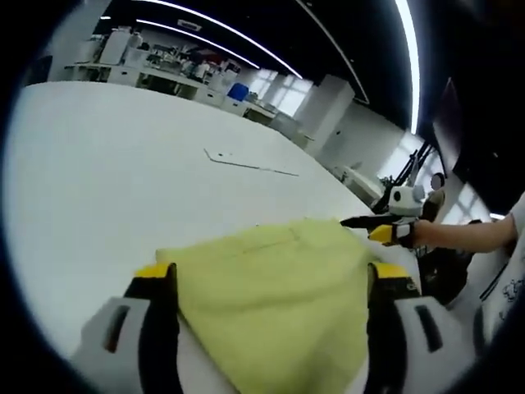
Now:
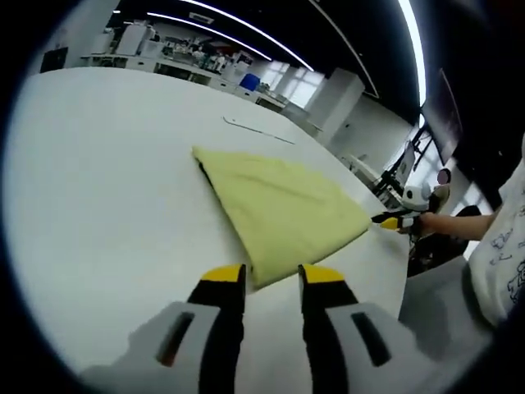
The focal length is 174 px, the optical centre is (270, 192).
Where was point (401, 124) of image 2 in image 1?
[392, 129]
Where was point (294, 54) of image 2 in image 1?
[283, 62]
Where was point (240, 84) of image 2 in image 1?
[228, 95]
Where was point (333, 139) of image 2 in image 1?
[324, 147]
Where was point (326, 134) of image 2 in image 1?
[317, 143]
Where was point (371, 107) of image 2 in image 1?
[361, 113]
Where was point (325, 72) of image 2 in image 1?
[314, 79]
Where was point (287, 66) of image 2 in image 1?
[275, 73]
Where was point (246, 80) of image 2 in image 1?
[234, 89]
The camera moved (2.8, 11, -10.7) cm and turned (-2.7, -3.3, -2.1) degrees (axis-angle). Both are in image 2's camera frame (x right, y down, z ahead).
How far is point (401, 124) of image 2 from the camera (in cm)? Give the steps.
In image 1: (392, 129)
Lens distortion: too large to triangulate
Depth by eye: about 371.0 cm
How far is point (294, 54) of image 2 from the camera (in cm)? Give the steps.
In image 1: (283, 62)
Lens distortion: too large to triangulate
Depth by eye: about 428.4 cm
